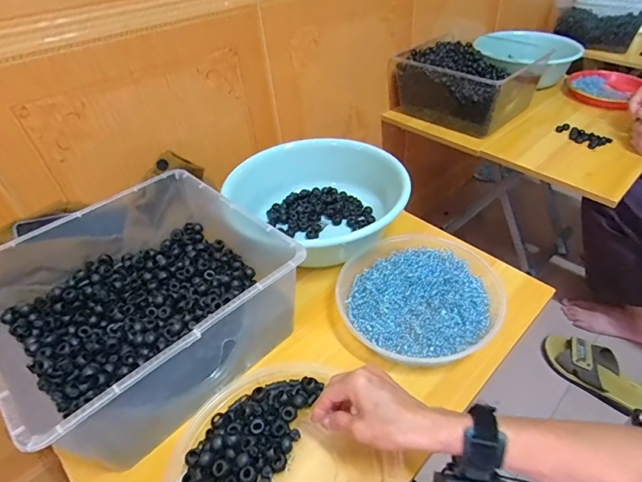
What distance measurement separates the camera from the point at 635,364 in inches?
37.42

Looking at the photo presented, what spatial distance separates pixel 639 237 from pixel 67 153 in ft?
3.603

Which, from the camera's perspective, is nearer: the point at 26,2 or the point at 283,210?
the point at 26,2

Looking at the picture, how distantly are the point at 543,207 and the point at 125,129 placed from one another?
1.133 m

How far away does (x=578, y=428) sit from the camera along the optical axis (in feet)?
1.076

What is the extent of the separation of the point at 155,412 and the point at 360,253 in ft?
1.132

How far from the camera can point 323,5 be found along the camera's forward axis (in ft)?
3.303

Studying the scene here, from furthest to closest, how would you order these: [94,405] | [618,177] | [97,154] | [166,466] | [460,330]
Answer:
[618,177] > [97,154] > [460,330] > [166,466] > [94,405]

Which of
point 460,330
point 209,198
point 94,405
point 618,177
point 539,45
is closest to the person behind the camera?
point 94,405

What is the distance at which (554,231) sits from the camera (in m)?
1.203

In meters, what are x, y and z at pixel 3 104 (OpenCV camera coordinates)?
(-0.394, -0.171, 0.548)

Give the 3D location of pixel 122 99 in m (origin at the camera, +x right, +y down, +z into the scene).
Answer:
(-0.296, -0.213, 0.642)

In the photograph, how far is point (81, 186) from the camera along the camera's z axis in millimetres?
661

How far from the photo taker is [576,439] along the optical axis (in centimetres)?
32.0

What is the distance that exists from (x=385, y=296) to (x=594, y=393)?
0.717 meters

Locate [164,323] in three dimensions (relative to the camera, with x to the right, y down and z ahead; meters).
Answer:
(-0.193, 0.103, 0.529)

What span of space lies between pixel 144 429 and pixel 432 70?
856 millimetres

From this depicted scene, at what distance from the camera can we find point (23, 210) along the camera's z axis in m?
0.622

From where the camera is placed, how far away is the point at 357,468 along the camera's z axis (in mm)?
425

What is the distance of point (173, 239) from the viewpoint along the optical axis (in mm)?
656

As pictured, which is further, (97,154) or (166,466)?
(97,154)

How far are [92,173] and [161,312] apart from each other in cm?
27.2

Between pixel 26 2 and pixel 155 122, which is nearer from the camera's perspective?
pixel 26 2
